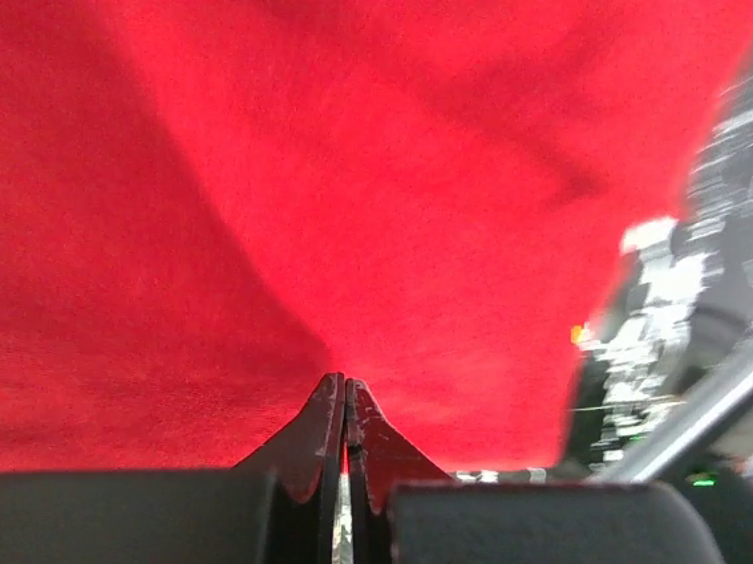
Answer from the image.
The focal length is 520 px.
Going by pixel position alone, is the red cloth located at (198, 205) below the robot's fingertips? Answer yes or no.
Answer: No.
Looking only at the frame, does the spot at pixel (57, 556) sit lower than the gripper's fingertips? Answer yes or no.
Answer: Yes.
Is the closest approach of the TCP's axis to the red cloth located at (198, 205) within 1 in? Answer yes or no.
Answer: no
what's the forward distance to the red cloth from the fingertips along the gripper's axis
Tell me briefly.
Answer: Close to 0.6 in.
